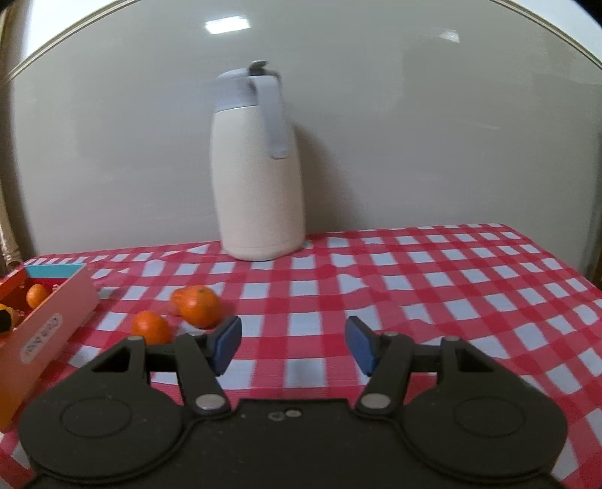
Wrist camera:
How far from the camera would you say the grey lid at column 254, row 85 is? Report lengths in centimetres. roughly 27.8 cm
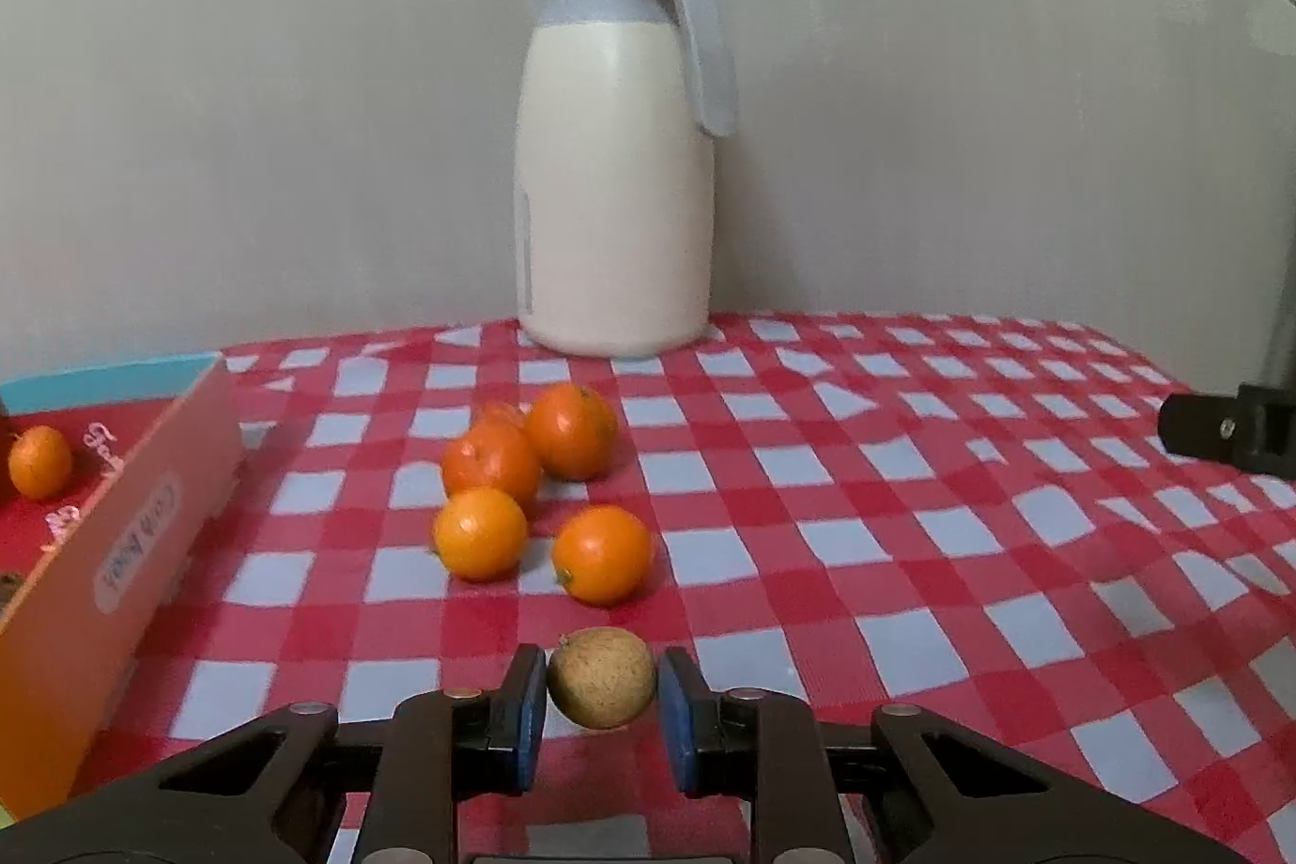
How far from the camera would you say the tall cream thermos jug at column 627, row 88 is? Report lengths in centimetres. roughly 34.3 cm
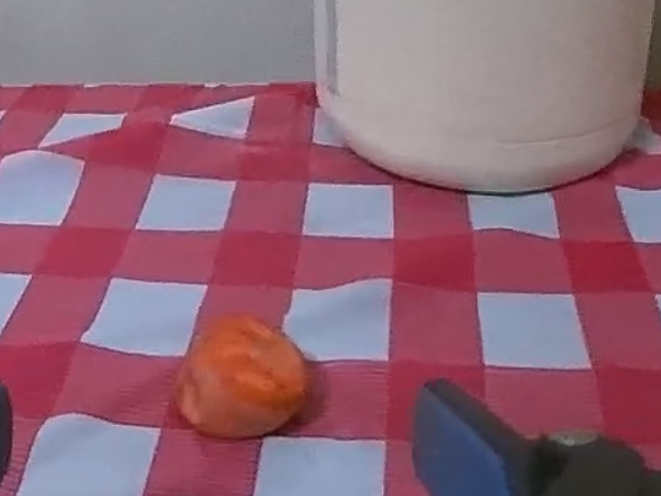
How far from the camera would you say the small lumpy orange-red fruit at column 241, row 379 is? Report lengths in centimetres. roughly 20.8 cm
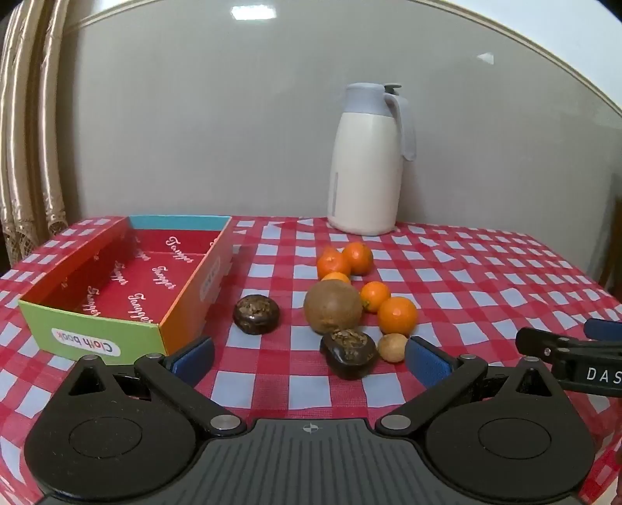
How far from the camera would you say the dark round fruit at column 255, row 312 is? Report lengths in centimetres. roughly 24.8 cm
